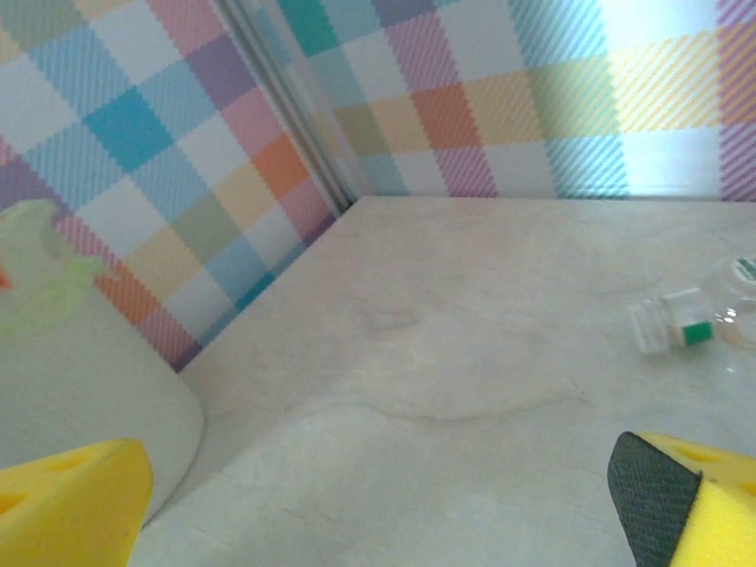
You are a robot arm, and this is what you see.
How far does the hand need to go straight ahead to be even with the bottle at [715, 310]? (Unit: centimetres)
21.9 centimetres.

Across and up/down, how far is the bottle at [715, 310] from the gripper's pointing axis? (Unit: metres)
Right 0.241 metres; down 0.088 metres.

